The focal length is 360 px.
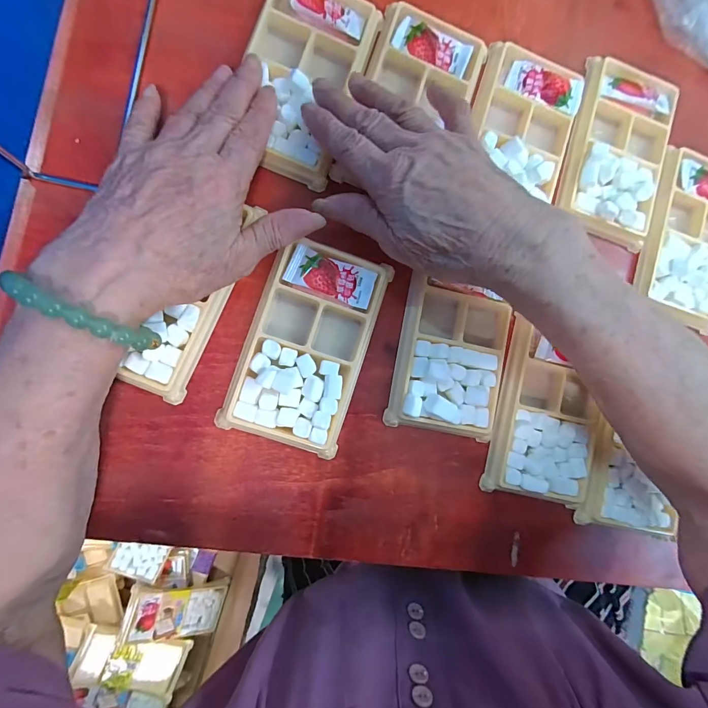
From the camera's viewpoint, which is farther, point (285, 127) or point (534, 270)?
point (285, 127)

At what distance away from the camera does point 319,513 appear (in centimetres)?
24.4

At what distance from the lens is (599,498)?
266 millimetres

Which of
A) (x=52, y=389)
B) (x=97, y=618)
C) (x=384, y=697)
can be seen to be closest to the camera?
(x=52, y=389)

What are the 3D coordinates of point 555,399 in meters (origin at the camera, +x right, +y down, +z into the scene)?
(0.149, 0.034, 0.269)

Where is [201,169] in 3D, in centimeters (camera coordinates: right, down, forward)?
(-8.2, -9.8, 19.4)

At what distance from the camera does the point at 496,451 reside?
0.853 ft

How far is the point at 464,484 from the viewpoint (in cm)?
26.3

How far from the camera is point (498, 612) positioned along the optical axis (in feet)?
0.868

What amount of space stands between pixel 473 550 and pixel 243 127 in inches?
12.60

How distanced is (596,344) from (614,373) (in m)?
0.019

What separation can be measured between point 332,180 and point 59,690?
0.326m

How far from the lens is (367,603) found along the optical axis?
0.277 metres

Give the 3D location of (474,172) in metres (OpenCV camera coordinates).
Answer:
(0.065, -0.098, 0.196)

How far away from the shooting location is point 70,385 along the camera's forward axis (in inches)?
6.80

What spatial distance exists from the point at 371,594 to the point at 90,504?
0.686ft

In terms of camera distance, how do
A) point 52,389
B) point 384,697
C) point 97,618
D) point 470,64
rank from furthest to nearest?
1. point 97,618
2. point 470,64
3. point 384,697
4. point 52,389

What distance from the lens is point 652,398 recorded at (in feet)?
0.612

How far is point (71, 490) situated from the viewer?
19.0 centimetres

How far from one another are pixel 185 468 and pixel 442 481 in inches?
6.87

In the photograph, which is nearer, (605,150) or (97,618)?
(605,150)

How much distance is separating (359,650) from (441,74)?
1.314 ft

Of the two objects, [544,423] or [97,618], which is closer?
[544,423]
